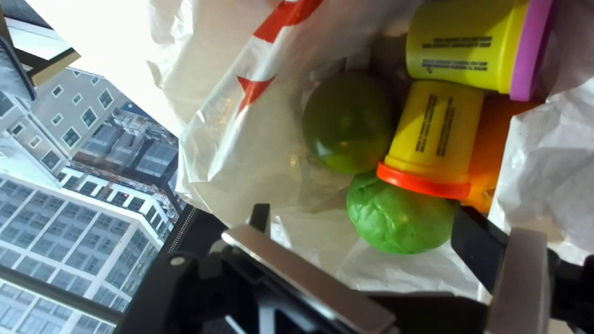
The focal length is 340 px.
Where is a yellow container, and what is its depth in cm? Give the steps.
Position in the image: (423, 167)
Endpoints: (420, 192), (446, 82)
Size in pixels = sqrt((446 - 420)**2 + (192 - 82)**2) = 113 px
True size ~ 5.7 cm
Distance = focal length * true size / size in pixels = 340 * 5.7 / 113 = 17.2 cm
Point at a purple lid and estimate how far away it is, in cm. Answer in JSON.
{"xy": [532, 38], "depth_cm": 13.2}
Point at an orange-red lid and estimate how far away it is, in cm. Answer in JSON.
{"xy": [446, 190], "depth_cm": 17.7}
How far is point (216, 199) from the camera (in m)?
0.22
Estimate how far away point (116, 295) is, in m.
3.75
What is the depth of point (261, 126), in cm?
19.1
